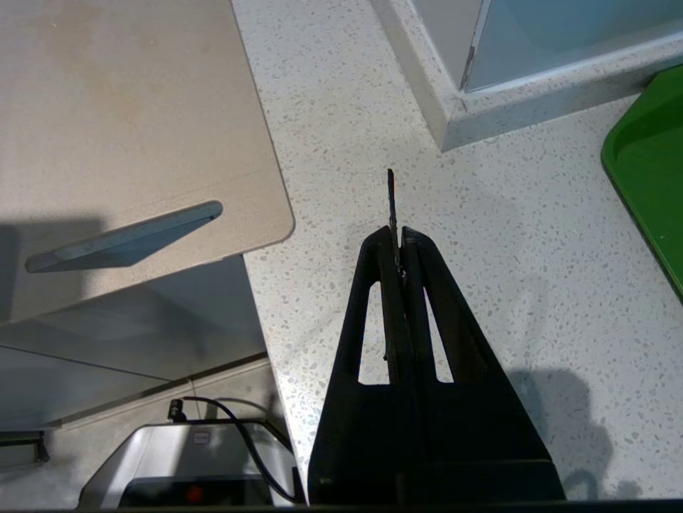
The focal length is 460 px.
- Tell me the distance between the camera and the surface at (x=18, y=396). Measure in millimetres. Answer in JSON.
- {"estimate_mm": 745}
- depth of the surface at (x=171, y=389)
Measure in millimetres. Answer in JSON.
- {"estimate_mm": 1095}
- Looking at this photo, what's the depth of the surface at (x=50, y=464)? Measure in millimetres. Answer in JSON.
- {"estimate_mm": 1060}
